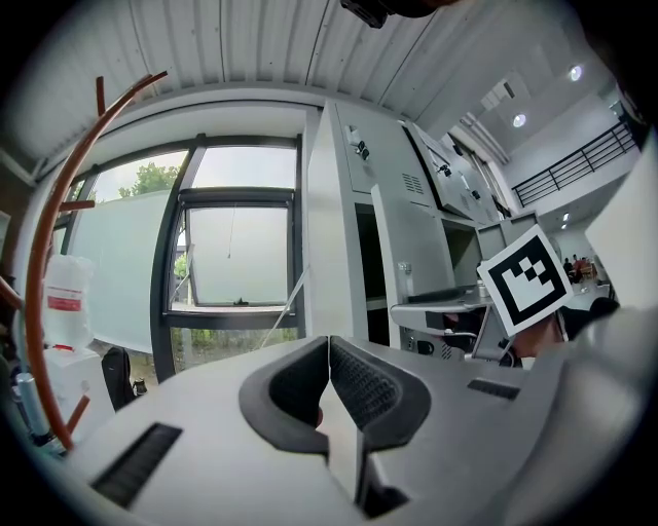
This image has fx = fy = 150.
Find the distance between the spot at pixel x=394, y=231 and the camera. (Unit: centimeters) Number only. 24.7
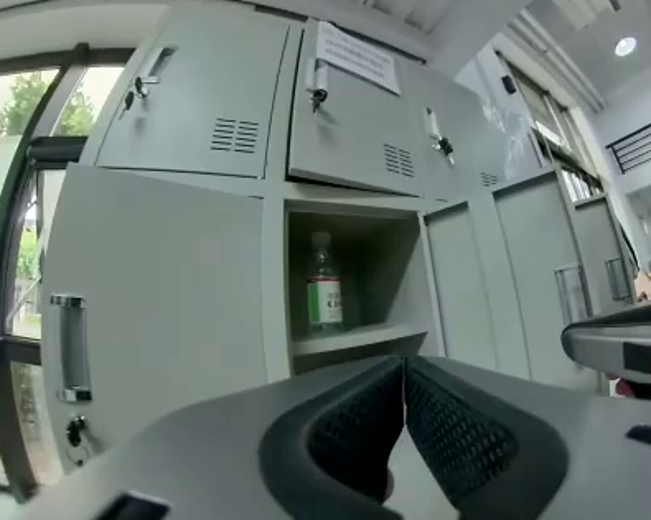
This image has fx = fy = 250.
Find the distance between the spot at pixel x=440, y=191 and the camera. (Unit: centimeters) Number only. 46.9
